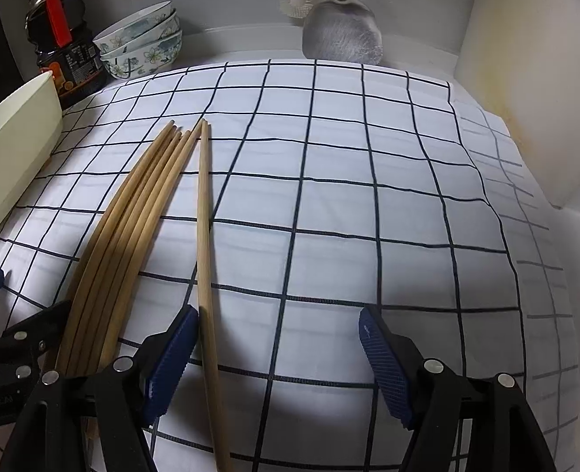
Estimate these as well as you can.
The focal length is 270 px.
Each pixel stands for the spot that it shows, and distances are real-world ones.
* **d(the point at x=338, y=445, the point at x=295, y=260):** 9 cm
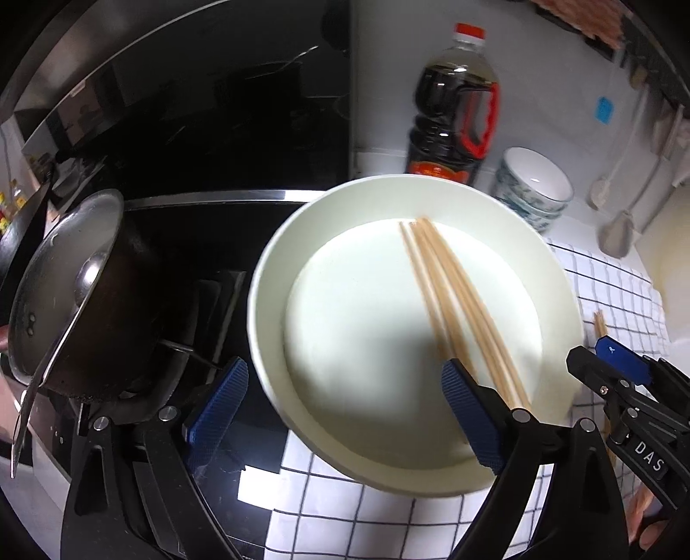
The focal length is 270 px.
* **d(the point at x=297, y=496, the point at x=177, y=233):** 37 cm
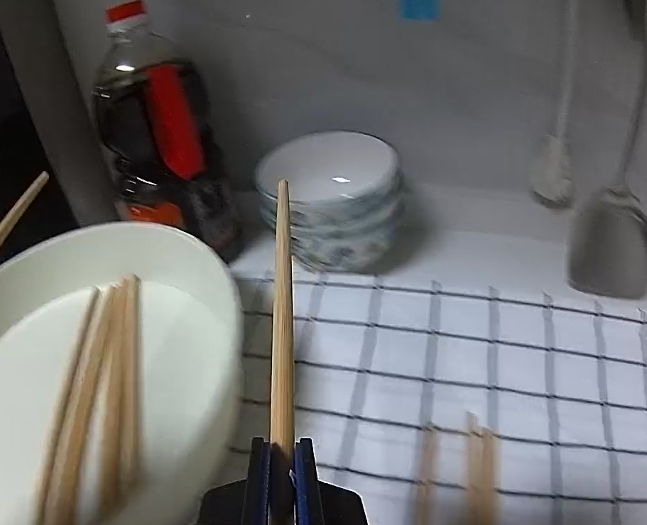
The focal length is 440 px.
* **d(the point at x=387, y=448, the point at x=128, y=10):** 37 cm
